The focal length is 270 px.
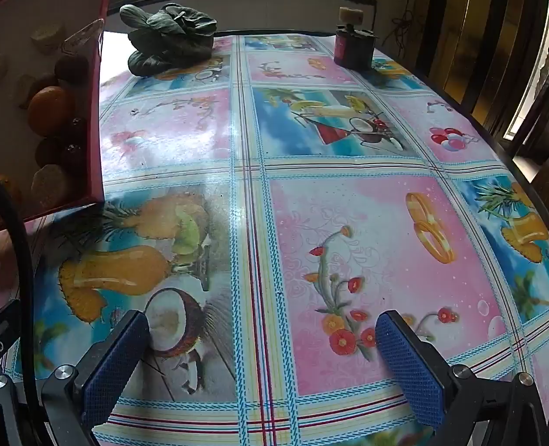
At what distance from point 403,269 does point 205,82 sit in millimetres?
273

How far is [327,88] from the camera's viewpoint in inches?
10.56

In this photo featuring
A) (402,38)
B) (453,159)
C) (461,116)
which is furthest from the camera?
(402,38)

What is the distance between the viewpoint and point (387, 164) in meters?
0.18

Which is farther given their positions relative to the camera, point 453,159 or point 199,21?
point 199,21

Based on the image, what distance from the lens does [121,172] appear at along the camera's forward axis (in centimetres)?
16.9

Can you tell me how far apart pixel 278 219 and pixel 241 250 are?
0.093ft

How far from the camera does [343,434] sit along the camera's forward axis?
0.264 feet

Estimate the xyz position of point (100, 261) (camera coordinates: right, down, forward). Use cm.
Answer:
(-9.5, 2.0, 12.5)

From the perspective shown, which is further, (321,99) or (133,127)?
(321,99)

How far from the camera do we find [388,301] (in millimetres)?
119

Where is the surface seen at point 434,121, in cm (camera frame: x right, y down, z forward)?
(17.2, -11.1, 23.7)

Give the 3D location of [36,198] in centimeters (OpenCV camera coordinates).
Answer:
(-13.6, -1.7, 10.9)

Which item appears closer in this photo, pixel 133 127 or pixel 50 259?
pixel 50 259

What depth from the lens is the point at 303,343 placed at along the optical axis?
106 millimetres

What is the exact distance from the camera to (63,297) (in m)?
0.11

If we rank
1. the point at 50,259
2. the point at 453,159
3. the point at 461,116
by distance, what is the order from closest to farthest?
the point at 50,259 → the point at 453,159 → the point at 461,116

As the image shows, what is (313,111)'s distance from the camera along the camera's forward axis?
0.747 feet

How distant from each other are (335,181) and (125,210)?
133 mm

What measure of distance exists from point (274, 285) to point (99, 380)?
0.09 m

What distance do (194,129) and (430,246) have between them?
19.0cm

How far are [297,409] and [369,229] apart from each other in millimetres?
102

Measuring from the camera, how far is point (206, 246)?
135mm
